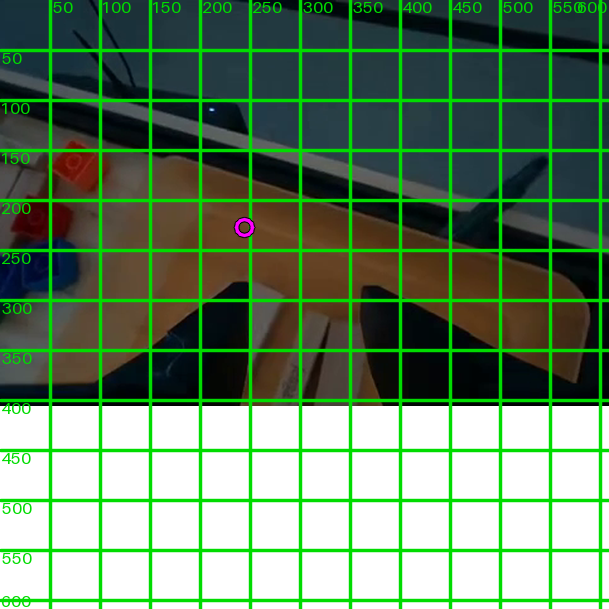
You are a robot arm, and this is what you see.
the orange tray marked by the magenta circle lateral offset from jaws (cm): 3.2 to the left
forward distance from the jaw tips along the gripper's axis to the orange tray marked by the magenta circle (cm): 19.5
